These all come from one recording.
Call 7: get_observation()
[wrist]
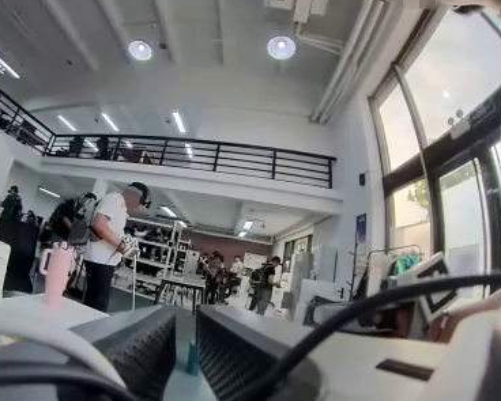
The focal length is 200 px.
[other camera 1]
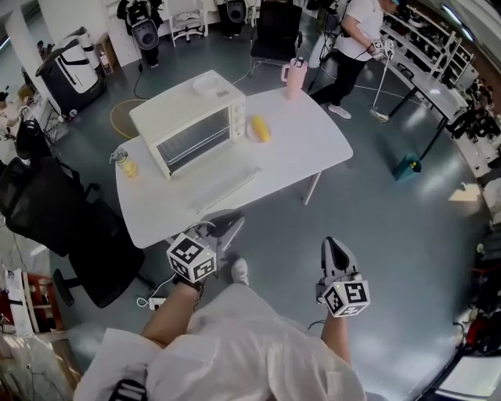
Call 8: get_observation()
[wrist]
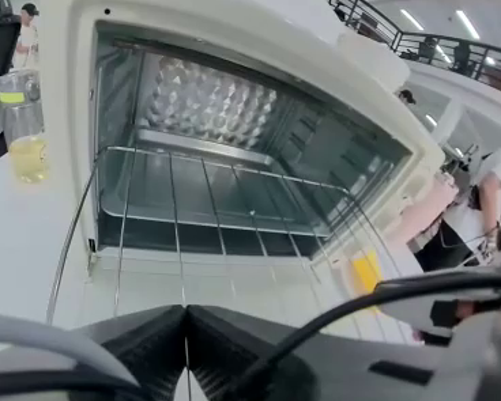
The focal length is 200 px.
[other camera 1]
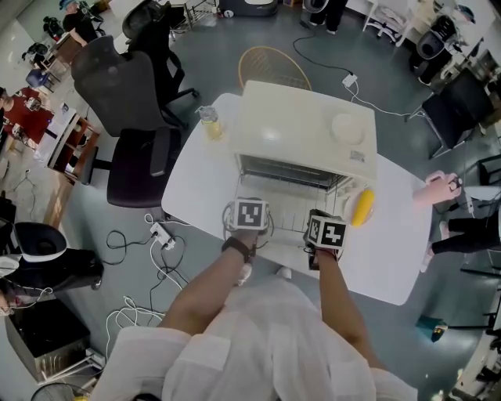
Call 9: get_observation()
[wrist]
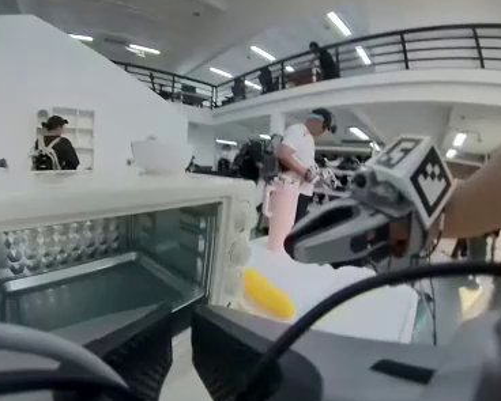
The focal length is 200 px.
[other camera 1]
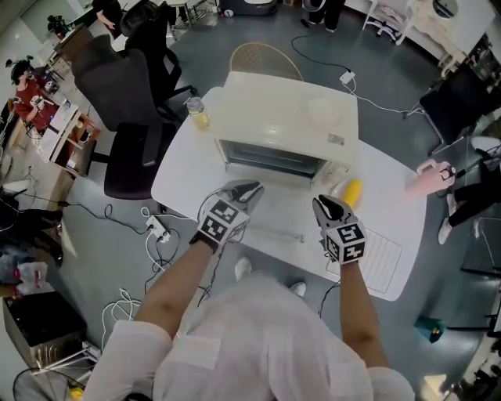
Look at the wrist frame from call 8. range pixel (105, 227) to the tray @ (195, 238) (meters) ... 0.11
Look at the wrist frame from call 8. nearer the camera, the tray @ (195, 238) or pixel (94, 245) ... pixel (94, 245)
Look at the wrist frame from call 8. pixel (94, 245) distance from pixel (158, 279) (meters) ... 0.08
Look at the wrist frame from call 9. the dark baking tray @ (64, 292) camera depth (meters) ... 0.23
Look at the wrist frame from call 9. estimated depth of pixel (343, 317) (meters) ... 0.43
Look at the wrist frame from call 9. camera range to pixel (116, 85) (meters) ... 2.81
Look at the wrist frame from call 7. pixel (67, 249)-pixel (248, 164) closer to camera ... pixel (67, 249)
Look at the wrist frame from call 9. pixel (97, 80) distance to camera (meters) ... 2.54
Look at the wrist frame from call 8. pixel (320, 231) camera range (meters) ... 0.33
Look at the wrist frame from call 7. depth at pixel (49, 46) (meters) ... 2.81
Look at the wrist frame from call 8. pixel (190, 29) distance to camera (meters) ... 0.09
